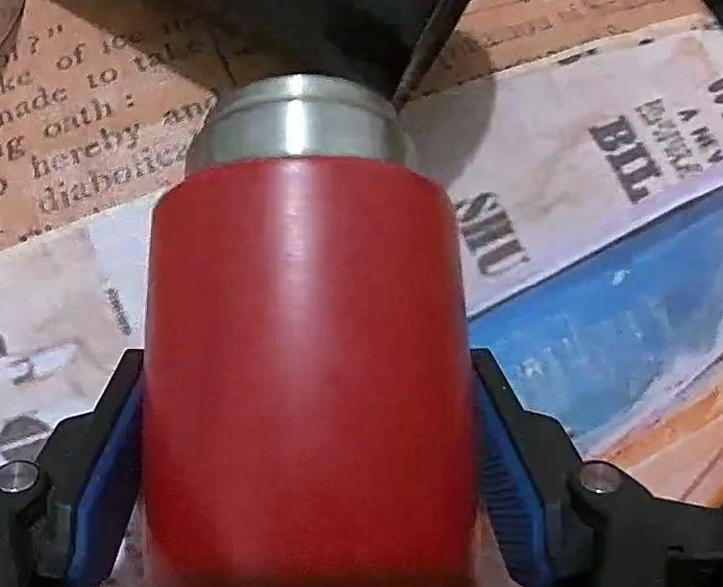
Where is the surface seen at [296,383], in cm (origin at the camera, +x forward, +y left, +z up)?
(8.4, 0.9, -1.3)

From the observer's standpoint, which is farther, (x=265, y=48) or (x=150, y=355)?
(x=265, y=48)

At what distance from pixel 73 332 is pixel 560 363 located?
0.126 meters

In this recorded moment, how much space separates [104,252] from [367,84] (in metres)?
0.078

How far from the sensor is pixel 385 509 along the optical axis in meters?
0.083

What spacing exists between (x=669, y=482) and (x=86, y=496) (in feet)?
0.494

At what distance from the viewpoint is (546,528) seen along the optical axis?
0.075 meters

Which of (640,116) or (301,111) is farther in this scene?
(640,116)

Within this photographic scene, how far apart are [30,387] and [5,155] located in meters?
0.066

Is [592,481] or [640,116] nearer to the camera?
[592,481]

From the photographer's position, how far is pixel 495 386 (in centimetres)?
10.6

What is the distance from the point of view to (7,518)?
65mm

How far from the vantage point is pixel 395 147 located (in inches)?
4.17

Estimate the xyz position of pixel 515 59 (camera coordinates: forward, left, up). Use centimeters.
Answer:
(17.7, -5.2, 7.5)

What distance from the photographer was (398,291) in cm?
9.2

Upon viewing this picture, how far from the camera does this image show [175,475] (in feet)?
0.283

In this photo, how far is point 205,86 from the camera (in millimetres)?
156
